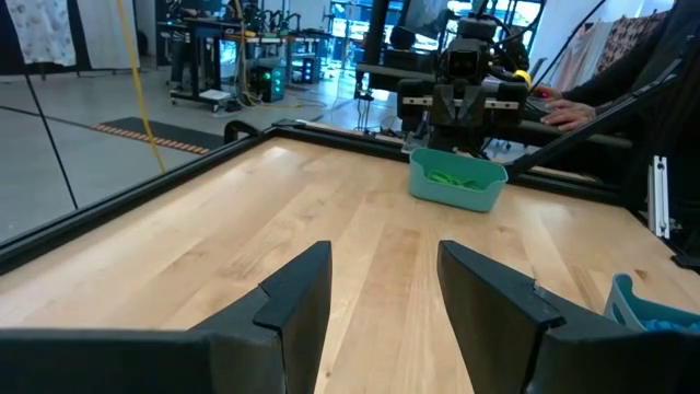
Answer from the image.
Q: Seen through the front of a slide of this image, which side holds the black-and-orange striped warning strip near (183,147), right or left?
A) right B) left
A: B
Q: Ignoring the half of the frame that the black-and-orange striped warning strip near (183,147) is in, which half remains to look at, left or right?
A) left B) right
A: B
